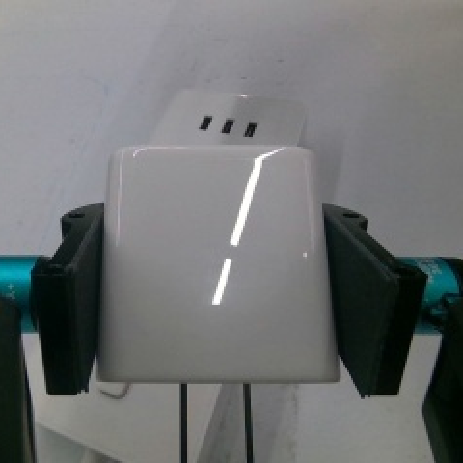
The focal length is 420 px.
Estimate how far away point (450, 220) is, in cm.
22.6
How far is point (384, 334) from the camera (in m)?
0.072
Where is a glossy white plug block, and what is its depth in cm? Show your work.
Pixel: (215, 292)
Opposite edges: (218, 147), (218, 381)
Size in pixels = 381 - 147 = 234 px
Real size ~ 5.1 cm
Depth = focal length * real size / size in pixels = 420 * 5.1 / 234 = 9.2 cm
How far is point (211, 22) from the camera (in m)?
0.371
